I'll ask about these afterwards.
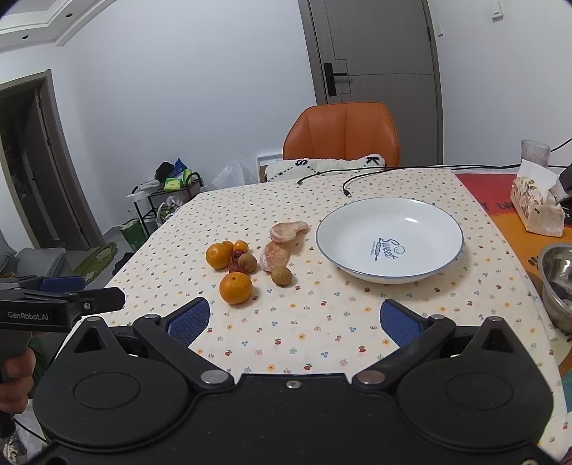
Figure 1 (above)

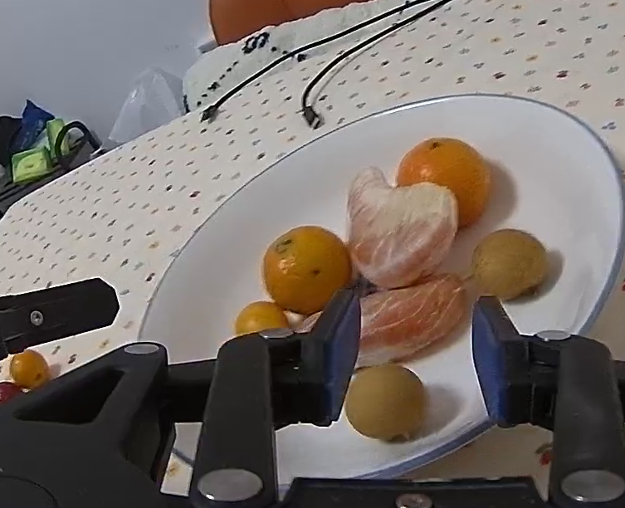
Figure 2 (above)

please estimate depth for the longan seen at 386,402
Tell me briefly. It's about 0.6 feet away.
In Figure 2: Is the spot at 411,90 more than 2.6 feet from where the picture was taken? No
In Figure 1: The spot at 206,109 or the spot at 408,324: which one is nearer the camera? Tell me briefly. The spot at 408,324, by the look of it.
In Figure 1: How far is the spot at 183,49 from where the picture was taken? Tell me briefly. Roughly 4.9 feet.
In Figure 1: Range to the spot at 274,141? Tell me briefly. About 6.1 feet.
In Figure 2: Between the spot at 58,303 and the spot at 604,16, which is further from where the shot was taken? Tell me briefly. Looks like the spot at 604,16.
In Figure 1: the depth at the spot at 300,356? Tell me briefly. Depth: 0.8 feet.
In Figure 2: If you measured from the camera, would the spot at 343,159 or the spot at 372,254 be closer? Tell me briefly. The closer one is the spot at 372,254.
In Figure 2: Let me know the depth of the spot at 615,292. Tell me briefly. 0.7 feet or so.
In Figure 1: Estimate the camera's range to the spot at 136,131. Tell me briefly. I'd estimate 6.2 feet.
